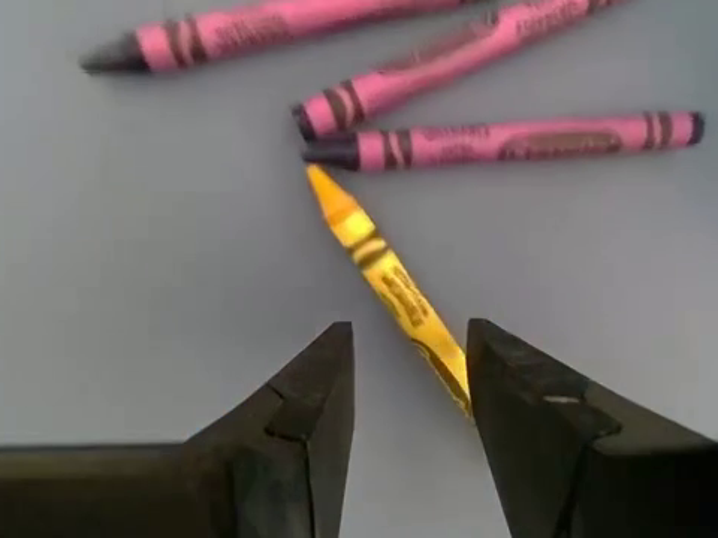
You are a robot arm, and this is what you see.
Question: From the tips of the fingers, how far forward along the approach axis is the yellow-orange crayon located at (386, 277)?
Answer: 7 millimeters

